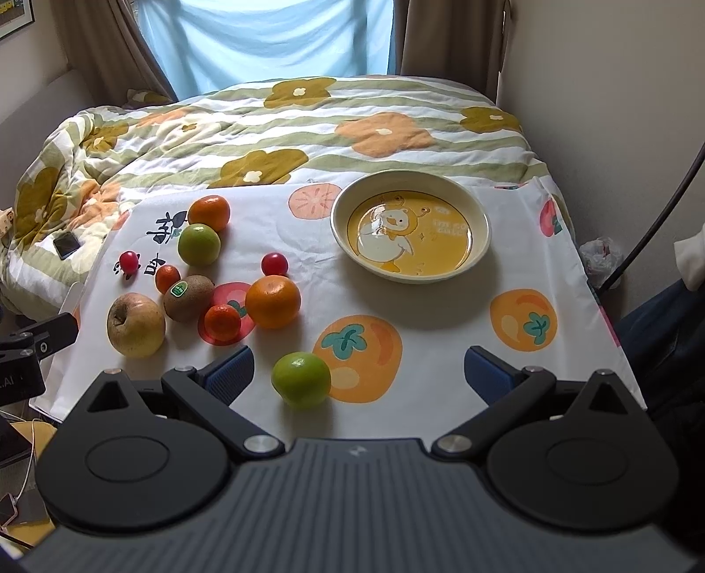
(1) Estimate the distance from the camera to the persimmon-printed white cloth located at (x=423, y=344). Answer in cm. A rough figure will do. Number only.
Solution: 33
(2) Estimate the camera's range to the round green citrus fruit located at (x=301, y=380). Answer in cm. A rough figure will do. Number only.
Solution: 27
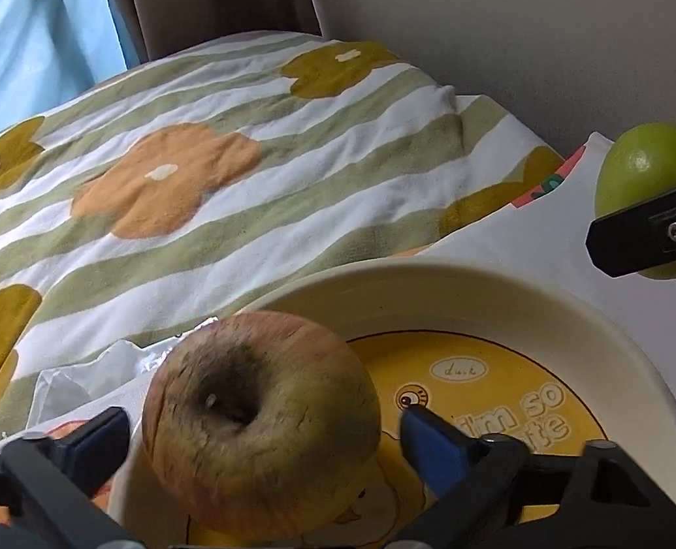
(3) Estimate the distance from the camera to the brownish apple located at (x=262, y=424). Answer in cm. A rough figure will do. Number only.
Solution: 13
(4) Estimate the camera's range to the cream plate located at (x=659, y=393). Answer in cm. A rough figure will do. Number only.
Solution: 15
